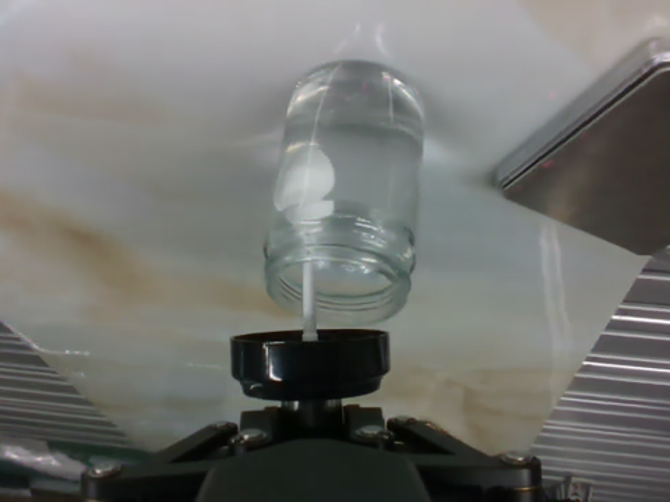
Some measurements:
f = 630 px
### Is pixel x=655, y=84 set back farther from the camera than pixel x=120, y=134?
no

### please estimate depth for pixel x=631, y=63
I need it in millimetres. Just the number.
260

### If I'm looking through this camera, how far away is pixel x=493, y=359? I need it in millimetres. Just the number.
525

